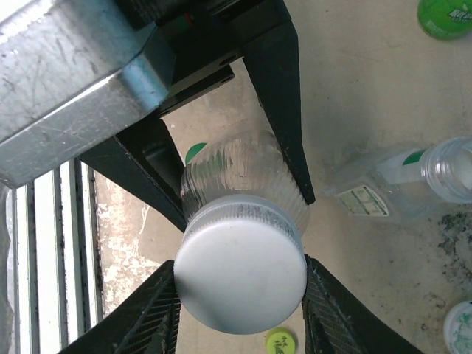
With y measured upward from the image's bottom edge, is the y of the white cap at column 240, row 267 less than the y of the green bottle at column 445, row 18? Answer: yes
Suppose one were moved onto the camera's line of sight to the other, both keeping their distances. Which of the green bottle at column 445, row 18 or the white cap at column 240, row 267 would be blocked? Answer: the green bottle
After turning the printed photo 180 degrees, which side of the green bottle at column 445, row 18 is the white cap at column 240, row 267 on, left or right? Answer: right
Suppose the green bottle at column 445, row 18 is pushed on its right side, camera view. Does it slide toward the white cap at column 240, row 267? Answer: yes
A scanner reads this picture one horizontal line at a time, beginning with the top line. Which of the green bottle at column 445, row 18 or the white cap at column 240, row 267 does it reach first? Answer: the green bottle
